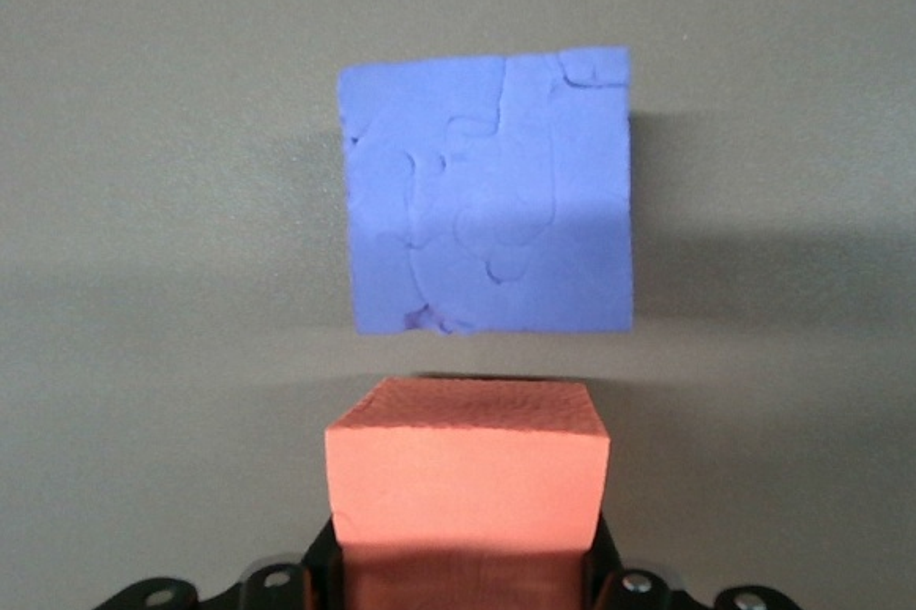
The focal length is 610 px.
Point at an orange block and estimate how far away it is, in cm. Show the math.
Pixel: (467, 481)
Edges: (338, 534), (593, 534)
Size in pixels = 593 - 338 = 255 px
Actual size ≈ 5.3 cm
Distance from the camera = focal length · actual size / size in pixels = 610 · 5.3 / 255 = 12.7 cm
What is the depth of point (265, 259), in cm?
19.7
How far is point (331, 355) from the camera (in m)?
0.20
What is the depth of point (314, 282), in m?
0.20
